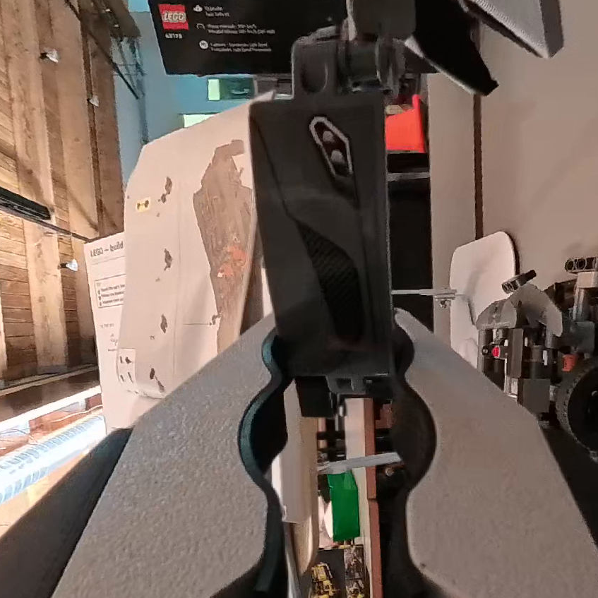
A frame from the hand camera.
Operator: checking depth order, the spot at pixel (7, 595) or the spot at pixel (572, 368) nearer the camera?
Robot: the spot at pixel (7, 595)
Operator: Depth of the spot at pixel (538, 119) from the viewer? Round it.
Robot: approx. 37 cm
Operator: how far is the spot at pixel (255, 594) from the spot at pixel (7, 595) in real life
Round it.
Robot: approx. 3 cm
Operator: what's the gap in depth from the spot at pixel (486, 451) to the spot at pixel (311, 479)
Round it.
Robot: approx. 35 cm
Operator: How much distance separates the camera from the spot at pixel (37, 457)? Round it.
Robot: approx. 391 cm
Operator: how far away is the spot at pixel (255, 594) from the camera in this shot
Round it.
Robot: approx. 7 cm
